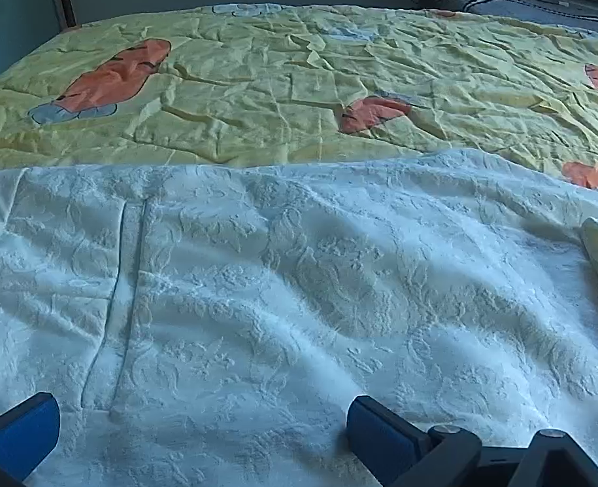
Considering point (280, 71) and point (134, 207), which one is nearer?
point (134, 207)

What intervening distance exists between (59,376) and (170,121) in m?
0.248

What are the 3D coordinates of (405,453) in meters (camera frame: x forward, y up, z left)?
(0.105, -0.048, -0.027)

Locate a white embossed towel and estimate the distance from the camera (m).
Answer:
[249,292], 0.206 m

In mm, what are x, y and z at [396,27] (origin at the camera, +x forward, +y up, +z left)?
(610, 292, -141)

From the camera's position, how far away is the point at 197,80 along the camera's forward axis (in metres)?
0.444

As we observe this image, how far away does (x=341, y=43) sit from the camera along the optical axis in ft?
1.767

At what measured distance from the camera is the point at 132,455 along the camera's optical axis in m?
0.145

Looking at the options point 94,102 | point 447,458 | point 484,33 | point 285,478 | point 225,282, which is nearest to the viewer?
point 447,458

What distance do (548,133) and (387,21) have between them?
346 millimetres

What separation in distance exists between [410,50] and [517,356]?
1.440ft

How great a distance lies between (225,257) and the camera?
22.0 centimetres

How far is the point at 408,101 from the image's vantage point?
41.0cm

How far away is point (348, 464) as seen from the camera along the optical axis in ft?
0.482

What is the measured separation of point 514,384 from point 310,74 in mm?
357

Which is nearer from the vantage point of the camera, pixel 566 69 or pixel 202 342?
pixel 202 342

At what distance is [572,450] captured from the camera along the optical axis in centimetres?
8.6

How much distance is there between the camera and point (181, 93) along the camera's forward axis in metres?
0.419

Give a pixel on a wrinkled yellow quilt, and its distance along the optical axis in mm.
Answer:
(282,89), 423 mm
